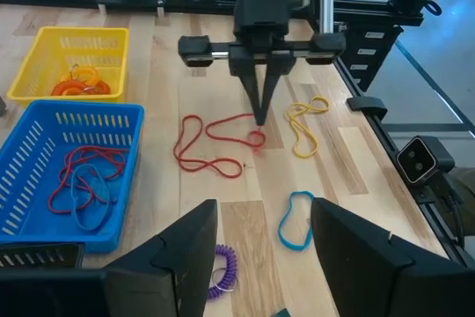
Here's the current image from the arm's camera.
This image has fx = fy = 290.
Along the hand's own axes, what displacement gets it to the blue basket at column 6, row 215?
Answer:
Left: 0.22 metres, down: 0.07 metres, forward: 0.12 metres.
What lateral and vertical jog brings the TCP onto the line toward the yellow basket at column 86, row 47?
Answer:
Left: 0.23 metres, up: 0.07 metres.
Which way, and how far, should the hand shift sideways to be centered on the purple coil?
Answer:
Left: 0.03 metres.
In the gripper's frame of reference, is the purple coil up or down from the jaws' axis, and how much?
Answer:
Down: 0.12 metres.
Depth estimate for the yellow basket at column 86, row 47, please.
Answer:
~0.40 metres.
